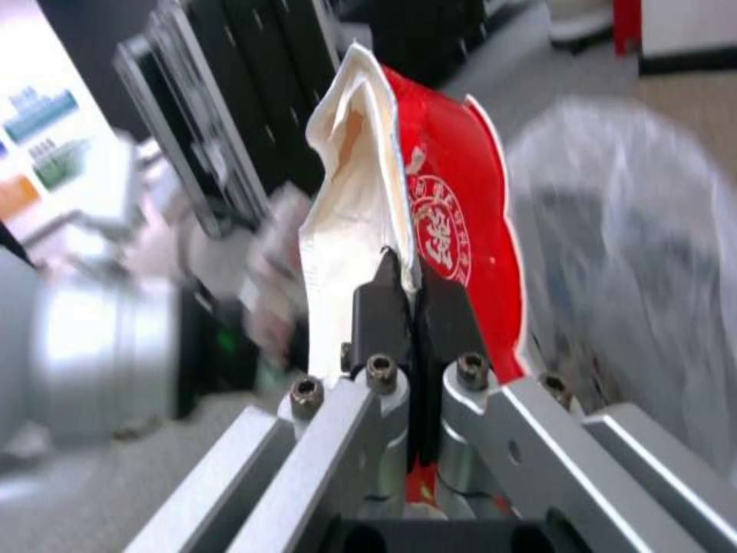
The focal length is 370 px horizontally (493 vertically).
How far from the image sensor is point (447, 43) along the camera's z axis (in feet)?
5.76

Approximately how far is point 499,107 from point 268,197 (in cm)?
90.8

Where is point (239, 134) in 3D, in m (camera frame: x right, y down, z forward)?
(-0.444, -0.364, 1.258)

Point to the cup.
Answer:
(448, 230)

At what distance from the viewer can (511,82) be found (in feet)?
4.91

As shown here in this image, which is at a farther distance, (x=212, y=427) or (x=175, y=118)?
(x=175, y=118)

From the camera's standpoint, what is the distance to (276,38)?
125.6cm

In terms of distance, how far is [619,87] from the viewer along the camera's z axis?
1.09 metres

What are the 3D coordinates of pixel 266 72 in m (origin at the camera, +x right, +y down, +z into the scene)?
(-0.354, -0.524, 1.261)

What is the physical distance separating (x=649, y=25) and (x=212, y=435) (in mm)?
1412

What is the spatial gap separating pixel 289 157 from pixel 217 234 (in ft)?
2.04

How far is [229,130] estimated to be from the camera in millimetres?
1240

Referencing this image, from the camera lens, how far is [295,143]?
1.35m

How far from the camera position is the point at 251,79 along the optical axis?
1.24 meters

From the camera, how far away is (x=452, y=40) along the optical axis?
1.77 m

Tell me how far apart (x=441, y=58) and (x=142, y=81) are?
130.3cm
